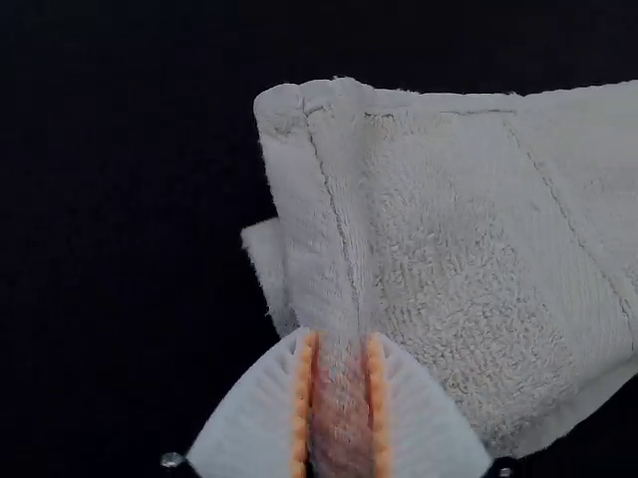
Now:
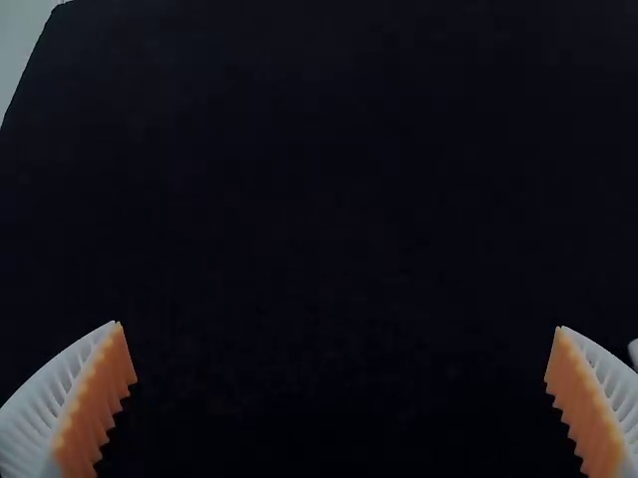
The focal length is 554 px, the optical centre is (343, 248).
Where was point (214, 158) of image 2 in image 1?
out of view
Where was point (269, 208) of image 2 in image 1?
out of view
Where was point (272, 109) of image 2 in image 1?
out of view
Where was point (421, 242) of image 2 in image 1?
out of view
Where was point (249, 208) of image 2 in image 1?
out of view
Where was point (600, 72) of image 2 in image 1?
out of view
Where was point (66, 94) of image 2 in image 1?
out of view
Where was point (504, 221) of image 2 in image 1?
out of view
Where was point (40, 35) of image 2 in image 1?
out of view
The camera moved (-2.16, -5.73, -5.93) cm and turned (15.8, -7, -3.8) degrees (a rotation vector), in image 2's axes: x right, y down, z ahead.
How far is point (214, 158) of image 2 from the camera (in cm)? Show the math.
Same point in image 1: out of view, so can't triangulate
Depth ≈ 33.1 cm
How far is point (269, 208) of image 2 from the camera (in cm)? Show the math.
Same point in image 1: out of view, so can't triangulate
Depth ≈ 30.4 cm
